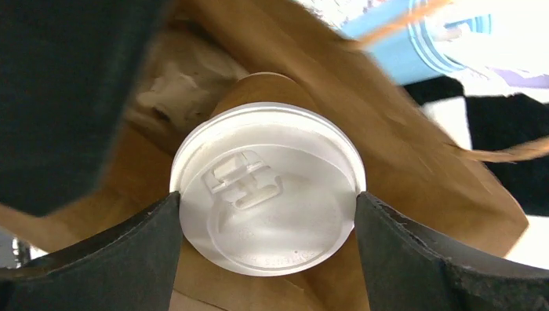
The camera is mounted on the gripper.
If I'm looking through this camera, how far away is the surface at x=386, y=257?
A. 7 centimeters B. 11 centimeters
B.
What depth would a depth sensor at the camera report for the surface at x=49, y=166?
A. 4 centimeters B. 5 centimeters
B.
Please verify whether the lens is less than 100 centimeters from the surface at x=376, y=0.
A. Yes B. No
A.
If I'm looking through this camera, how far away is the surface at x=507, y=121?
A. 23 centimeters B. 40 centimeters
B.
Taking the surface at x=56, y=309 as the reference, how far behind it is the surface at x=207, y=189 in depth?
A. 4 centimeters B. 7 centimeters
B.
the depth at the surface at x=309, y=117?
A. 13 centimeters B. 8 centimeters
A.
